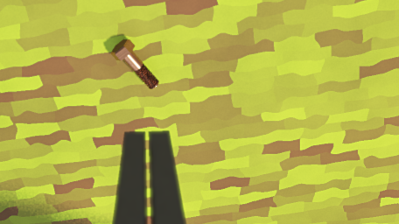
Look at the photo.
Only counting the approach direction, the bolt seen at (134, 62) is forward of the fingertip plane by 120 millimetres.
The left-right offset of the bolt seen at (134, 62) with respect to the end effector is 6 millimetres to the left.
